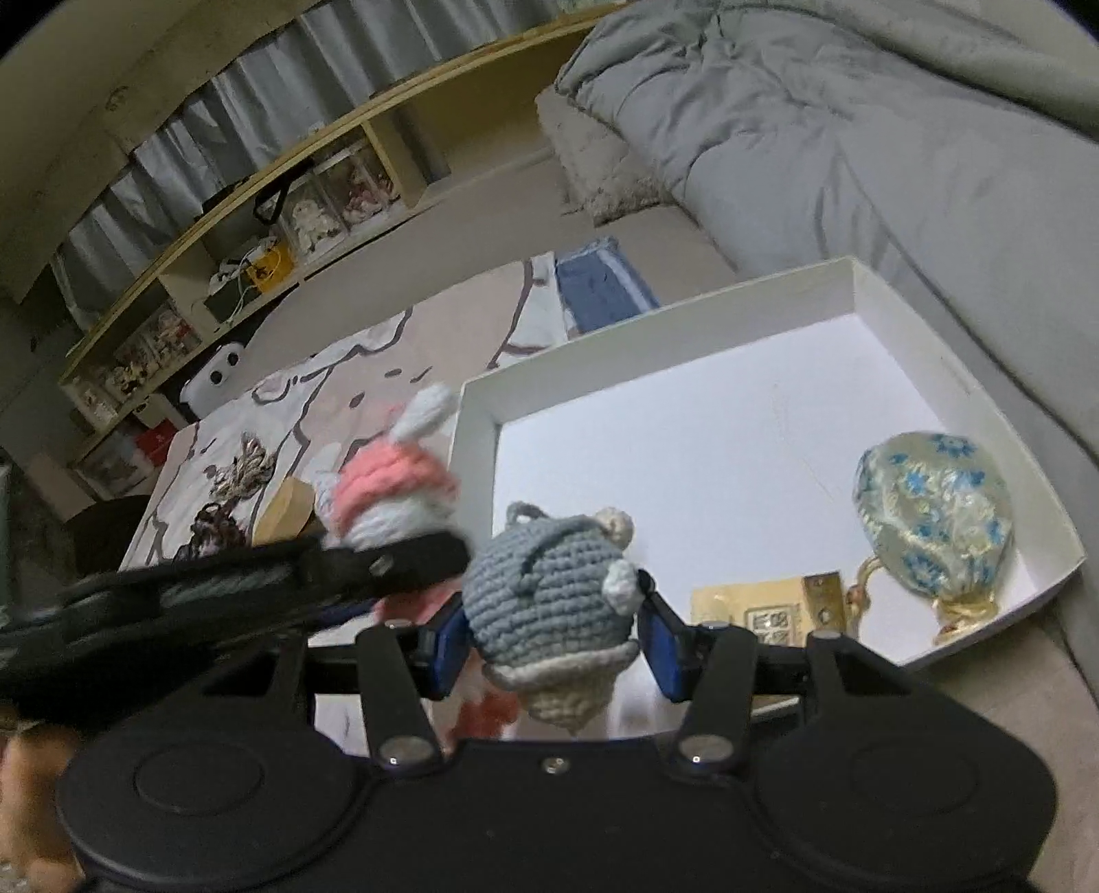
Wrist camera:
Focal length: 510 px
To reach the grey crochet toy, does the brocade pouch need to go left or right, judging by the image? Left.
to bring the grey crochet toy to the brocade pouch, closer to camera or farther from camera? Farther.
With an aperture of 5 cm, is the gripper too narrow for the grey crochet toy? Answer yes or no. No.
